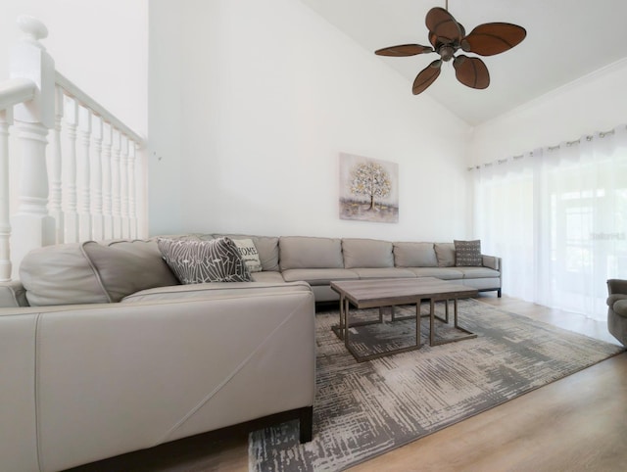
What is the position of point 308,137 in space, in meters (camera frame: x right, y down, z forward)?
(-0.08, -1.38, 3.08)

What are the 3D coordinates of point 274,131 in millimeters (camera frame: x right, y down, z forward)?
(-514, -1387, 2920)

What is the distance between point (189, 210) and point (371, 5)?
10.7ft

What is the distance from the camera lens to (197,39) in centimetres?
256

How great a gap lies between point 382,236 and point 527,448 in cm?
282

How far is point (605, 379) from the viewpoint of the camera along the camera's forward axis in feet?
4.31

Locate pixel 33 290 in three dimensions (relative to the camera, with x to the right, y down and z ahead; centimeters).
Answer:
(-87, 17, 68)

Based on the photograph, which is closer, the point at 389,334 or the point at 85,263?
the point at 85,263

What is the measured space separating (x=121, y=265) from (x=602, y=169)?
4.30 metres

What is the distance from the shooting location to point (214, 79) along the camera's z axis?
264 cm

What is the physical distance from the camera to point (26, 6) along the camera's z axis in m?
2.04

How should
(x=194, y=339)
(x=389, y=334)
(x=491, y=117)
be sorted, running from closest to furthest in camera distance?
(x=194, y=339)
(x=389, y=334)
(x=491, y=117)

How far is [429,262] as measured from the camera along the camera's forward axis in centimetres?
337

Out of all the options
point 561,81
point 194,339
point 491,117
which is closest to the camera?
point 194,339

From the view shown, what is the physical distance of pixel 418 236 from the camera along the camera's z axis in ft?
12.4

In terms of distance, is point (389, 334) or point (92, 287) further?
point (389, 334)

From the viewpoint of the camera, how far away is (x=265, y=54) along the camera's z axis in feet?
9.28

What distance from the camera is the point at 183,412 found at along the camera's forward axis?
27.8 inches

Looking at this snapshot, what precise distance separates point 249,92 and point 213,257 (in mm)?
2638

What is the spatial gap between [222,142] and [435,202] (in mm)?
3519

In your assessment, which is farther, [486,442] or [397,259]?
[397,259]

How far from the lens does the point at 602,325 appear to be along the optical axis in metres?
2.17

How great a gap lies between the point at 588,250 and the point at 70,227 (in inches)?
183
